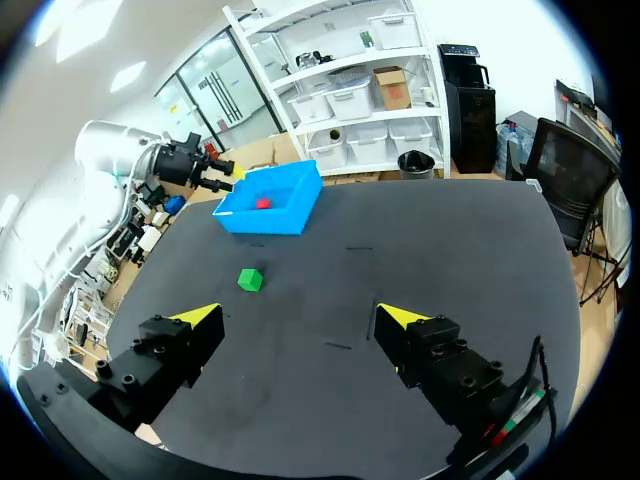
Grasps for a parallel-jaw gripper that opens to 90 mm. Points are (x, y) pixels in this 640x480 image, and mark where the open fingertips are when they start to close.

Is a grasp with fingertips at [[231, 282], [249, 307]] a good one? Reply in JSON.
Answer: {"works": false, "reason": "misses"}

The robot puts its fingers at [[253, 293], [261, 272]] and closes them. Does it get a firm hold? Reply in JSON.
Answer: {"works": true}

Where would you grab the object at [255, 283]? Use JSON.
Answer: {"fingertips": [[246, 298], [263, 268]]}

